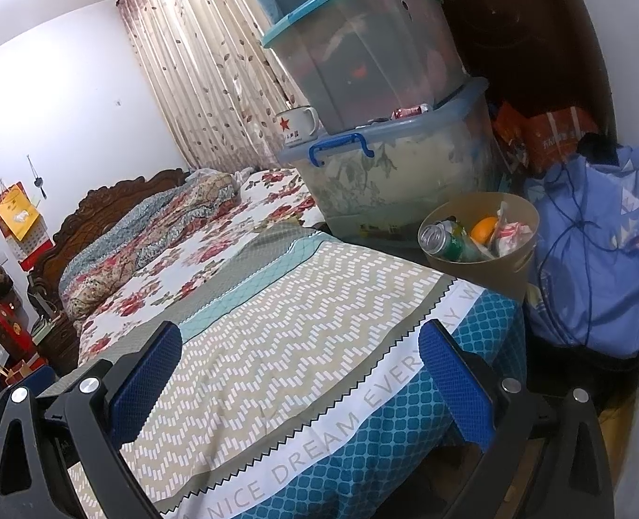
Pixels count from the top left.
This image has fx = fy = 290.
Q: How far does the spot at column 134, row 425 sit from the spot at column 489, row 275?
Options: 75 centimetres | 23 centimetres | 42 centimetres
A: 42 centimetres
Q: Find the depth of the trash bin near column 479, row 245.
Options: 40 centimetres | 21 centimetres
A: 40 centimetres
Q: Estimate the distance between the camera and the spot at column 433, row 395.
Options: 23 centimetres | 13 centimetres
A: 23 centimetres
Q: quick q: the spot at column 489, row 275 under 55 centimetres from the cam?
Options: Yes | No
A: Yes
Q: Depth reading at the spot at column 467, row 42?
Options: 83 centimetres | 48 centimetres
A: 83 centimetres
